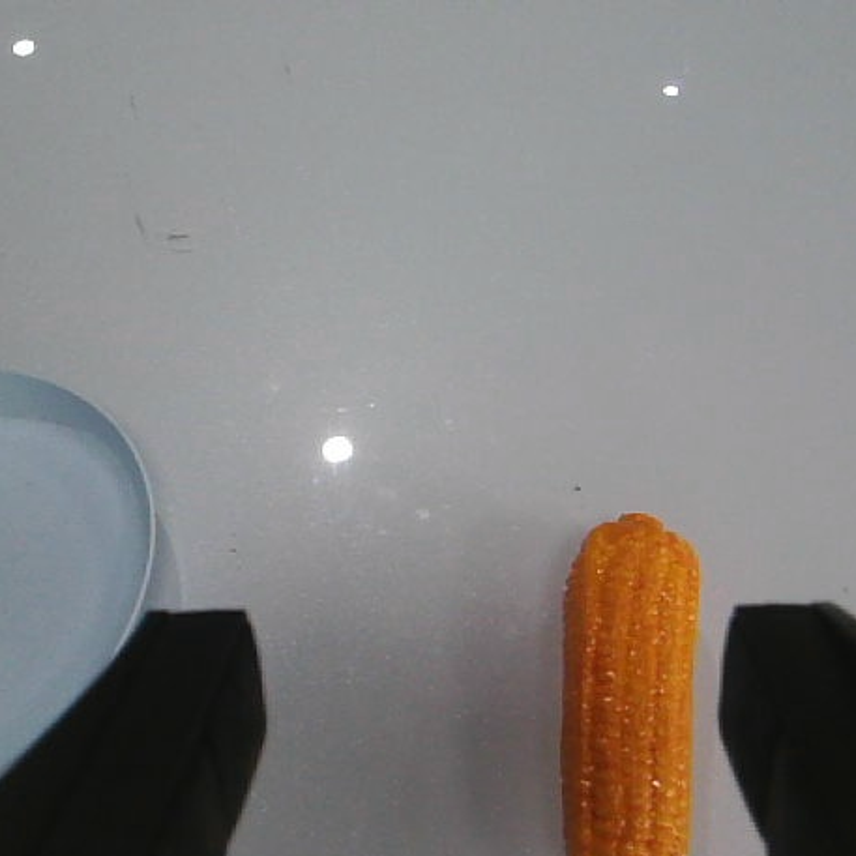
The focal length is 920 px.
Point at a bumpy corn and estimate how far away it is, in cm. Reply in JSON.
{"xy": [632, 604], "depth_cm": 30.8}
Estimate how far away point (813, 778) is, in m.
0.09
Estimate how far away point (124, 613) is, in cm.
35.1
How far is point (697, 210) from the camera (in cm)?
46.8
